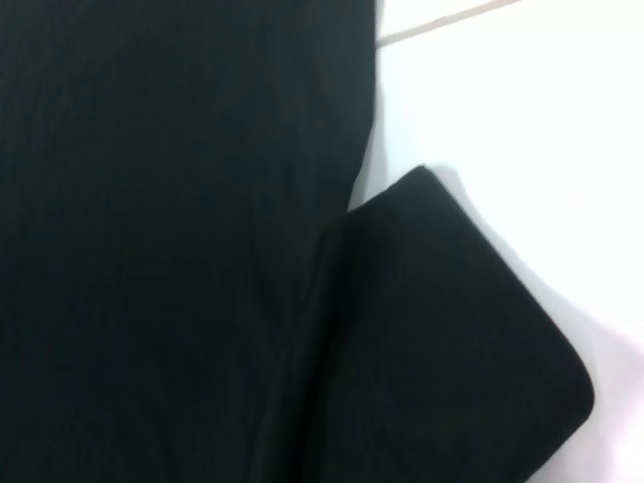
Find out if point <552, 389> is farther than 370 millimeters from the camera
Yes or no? no
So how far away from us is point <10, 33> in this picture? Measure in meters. 0.483 meters
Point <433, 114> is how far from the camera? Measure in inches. 10.9 inches
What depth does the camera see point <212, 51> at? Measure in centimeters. 36.6 centimeters
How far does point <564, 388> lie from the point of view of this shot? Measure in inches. 8.1 inches
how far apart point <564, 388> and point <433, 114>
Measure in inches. 5.2 inches
